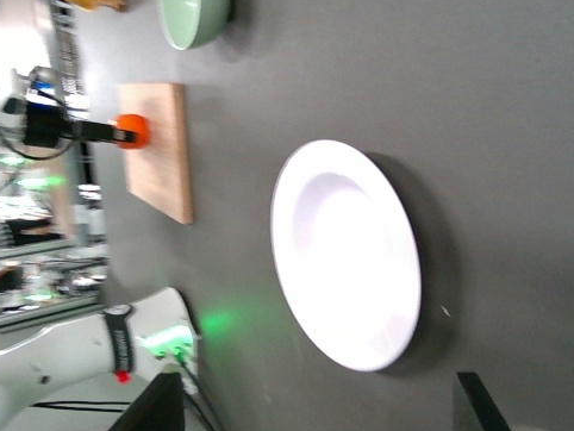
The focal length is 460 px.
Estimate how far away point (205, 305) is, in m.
0.816
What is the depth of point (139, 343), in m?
0.846
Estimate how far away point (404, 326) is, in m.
0.375
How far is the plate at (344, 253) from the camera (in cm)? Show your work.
Physical size ≈ 21.5 cm
Edge pixels: (308, 143), (383, 367)
Size in the image = √((383 − 308)² + (367 − 143)²) = 236 px
Distance = focal length × physical size ÷ size in the image = 460 × 21.5 ÷ 236 = 41.9 cm
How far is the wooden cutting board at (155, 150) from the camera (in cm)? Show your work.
Physical size ≈ 23.2 cm
Edge pixels: (150, 83), (160, 209)
Size in the image = √((160 − 150)² + (209 − 83)²) = 126 px
Distance = focal length × physical size ÷ size in the image = 460 × 23.2 ÷ 126 = 84.7 cm
